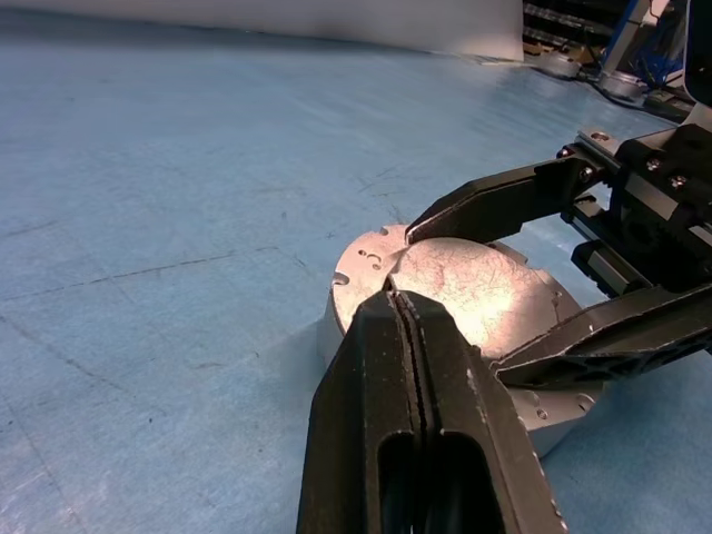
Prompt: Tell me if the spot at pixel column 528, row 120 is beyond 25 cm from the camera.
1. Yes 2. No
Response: 1. Yes

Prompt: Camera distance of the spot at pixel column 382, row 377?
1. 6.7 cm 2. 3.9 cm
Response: 1. 6.7 cm

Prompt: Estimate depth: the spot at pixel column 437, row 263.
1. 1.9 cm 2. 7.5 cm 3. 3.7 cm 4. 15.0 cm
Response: 4. 15.0 cm

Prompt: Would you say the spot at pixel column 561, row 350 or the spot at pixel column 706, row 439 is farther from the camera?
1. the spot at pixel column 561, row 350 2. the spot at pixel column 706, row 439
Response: 2. the spot at pixel column 706, row 439

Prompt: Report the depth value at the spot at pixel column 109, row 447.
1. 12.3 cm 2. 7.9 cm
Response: 1. 12.3 cm

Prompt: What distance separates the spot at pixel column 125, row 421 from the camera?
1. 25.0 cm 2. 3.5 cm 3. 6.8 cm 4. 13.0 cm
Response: 4. 13.0 cm

